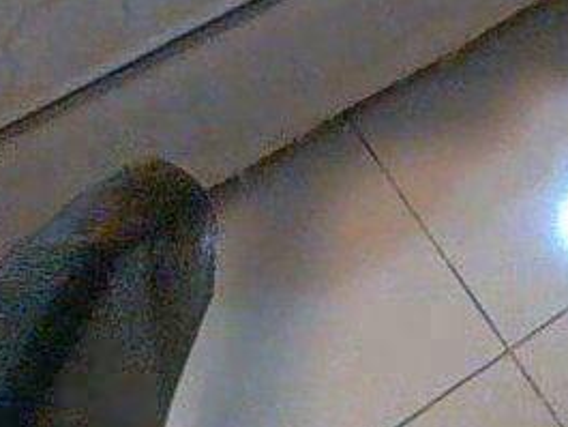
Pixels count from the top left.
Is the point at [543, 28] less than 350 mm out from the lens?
no
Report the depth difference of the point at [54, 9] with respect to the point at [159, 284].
361 mm
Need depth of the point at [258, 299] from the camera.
730 mm
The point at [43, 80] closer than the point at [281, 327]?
yes
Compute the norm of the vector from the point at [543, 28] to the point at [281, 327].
362 mm
